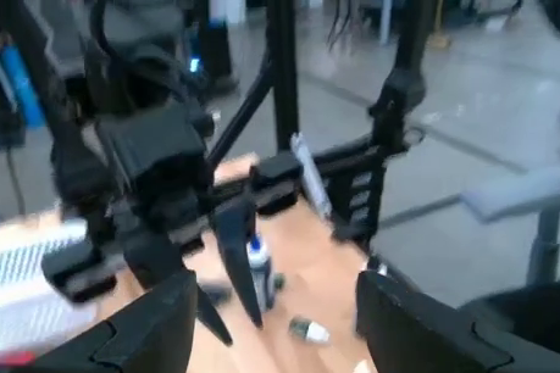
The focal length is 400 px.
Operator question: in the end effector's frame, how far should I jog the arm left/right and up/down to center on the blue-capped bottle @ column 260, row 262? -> 0.9 cm to the right, 15.1 cm down
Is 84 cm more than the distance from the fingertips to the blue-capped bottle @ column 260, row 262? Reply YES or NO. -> YES
